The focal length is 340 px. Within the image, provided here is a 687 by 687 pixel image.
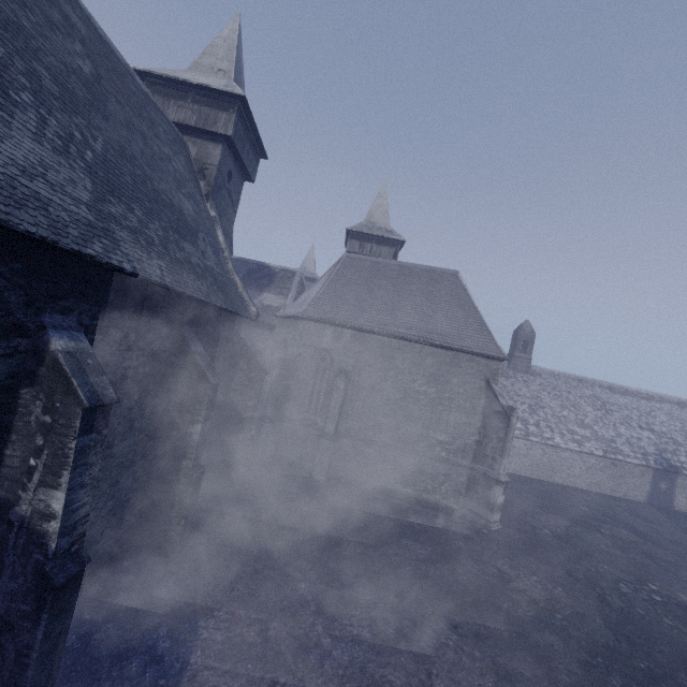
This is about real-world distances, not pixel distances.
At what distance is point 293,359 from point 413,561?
1000 centimetres

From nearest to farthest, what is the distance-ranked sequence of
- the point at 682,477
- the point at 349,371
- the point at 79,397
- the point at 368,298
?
the point at 79,397
the point at 349,371
the point at 368,298
the point at 682,477

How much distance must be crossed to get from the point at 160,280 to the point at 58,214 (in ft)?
7.41

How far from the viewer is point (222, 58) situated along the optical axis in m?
14.9

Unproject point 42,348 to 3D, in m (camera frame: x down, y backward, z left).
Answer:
(0.07, -4.96, 4.35)

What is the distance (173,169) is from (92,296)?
729cm

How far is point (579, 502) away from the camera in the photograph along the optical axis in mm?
22672

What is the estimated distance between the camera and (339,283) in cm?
1934

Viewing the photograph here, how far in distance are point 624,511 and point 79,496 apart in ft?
99.2

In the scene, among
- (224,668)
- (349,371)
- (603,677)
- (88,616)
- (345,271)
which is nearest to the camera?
(224,668)

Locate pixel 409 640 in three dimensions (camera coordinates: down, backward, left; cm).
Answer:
(703, -814, -156)

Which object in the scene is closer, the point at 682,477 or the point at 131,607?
the point at 131,607

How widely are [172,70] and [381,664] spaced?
20.7 metres

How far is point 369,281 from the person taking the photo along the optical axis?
1938 cm

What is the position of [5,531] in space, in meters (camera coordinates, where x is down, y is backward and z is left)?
(2.67, -4.88, 4.79)

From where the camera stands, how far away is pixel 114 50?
9.50 m

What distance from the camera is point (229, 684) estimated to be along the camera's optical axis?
6234 mm

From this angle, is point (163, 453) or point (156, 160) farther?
point (156, 160)

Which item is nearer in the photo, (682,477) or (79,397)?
(79,397)

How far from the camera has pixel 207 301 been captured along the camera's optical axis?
9.30m

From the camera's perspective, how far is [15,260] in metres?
4.50

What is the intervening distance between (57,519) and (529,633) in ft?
37.4

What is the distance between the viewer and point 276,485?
15.1 meters
